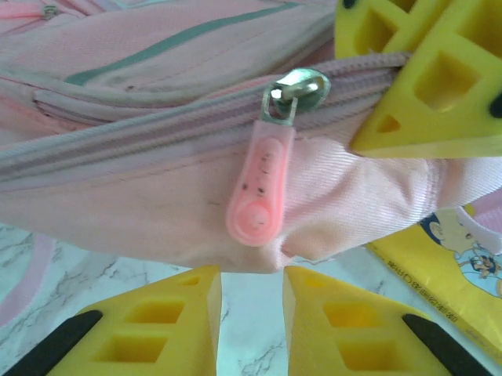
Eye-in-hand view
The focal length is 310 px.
To push the pink strap seen at <18, 299> away from the zipper seen at <363, 77>, which side of the pink strap seen at <18, 299> does my hand go on, right or left, from the camera's view? Answer: Right.
Lowering the maximum range of a depth filter until one of the pink strap seen at <18, 299> or the zipper seen at <363, 77> is dropped, which goes first? Answer: The pink strap.
Would the pink strap seen at <18, 299> take up less of the picture if it were relocated to the zipper seen at <363, 77>'s position? Answer: No.
Reading this photo left to right like a line of text, which comes first, the zipper seen at <363, 77> or the pink strap seen at <18, 299>? Answer: The pink strap.
Suppose the bag seen at <131, 106> and a cup placed at the exact middle of the image trade positions. Which way does the cup travel, left or right? Answer: Left.
